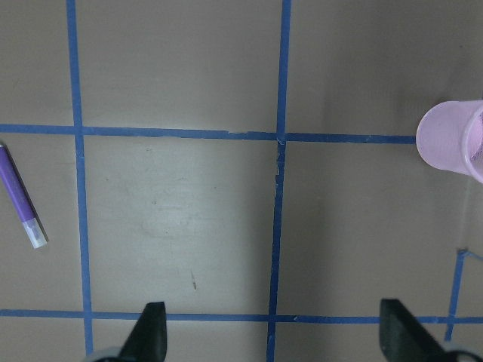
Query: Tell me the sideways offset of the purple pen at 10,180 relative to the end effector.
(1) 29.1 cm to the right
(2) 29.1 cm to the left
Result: (2)
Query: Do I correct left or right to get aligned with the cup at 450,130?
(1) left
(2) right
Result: (2)
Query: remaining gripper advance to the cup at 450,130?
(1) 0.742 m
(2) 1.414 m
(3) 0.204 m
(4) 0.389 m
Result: (3)
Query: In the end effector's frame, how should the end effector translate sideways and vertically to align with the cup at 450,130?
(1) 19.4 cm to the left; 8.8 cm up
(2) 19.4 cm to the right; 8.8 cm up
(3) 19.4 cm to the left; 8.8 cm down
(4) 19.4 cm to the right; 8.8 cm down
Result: (2)
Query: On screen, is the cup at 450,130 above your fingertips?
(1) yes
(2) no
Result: (1)
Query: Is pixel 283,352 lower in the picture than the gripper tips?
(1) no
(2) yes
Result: (2)
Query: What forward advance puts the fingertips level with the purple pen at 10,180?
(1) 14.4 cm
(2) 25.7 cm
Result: (2)
